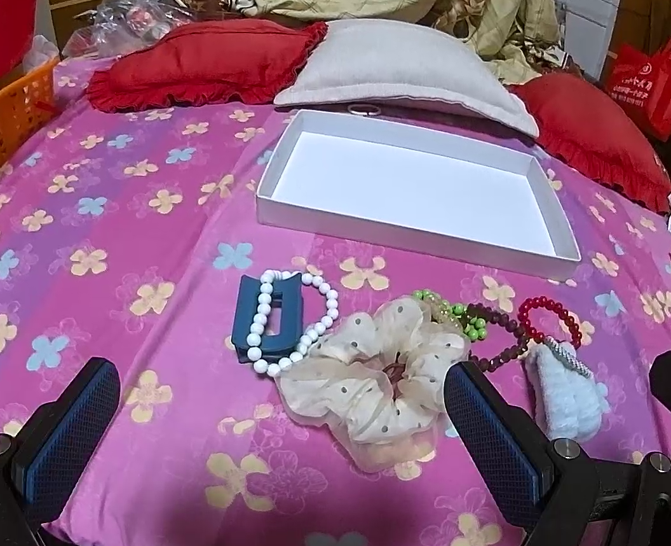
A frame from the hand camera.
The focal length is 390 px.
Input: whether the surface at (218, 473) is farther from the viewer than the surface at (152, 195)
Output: No
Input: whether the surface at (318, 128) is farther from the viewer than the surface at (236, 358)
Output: Yes
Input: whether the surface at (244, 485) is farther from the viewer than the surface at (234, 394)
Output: No
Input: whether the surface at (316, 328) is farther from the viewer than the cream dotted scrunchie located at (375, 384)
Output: Yes
